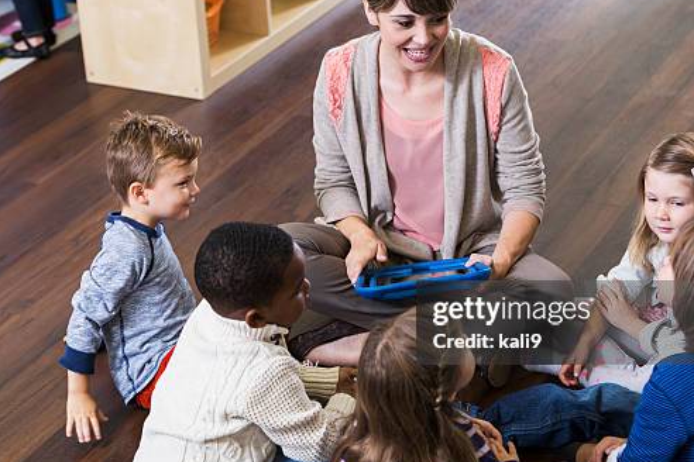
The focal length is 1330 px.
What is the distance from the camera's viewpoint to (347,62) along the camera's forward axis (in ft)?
7.86

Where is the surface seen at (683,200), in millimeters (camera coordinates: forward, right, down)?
(2271, 572, -52)

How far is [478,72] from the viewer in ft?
7.66

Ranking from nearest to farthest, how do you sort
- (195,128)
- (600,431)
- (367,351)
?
1. (367,351)
2. (600,431)
3. (195,128)

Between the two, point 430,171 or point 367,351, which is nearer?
point 367,351

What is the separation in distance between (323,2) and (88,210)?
1.27 m

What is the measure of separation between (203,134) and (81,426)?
1.27 m

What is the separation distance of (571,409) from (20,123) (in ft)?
6.00

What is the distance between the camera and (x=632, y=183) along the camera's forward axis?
3039mm

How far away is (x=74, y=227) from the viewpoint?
2.99 meters

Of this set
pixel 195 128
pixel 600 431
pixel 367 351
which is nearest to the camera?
pixel 367 351

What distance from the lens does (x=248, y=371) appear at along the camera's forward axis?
1941mm

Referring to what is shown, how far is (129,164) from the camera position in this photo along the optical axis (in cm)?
225

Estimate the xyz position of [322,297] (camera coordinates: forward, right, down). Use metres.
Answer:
(2.41, -0.04, 0.12)

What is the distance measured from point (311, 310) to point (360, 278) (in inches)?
9.8

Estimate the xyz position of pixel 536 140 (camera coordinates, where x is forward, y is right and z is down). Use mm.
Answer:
(2406, 342, -164)

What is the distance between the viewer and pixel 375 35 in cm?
241

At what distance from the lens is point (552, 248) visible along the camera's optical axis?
9.22ft

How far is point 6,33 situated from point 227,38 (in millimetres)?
676

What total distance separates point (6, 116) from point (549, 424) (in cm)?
188

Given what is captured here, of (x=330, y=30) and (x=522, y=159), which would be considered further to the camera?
(x=330, y=30)

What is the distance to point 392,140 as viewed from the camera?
2.41 meters
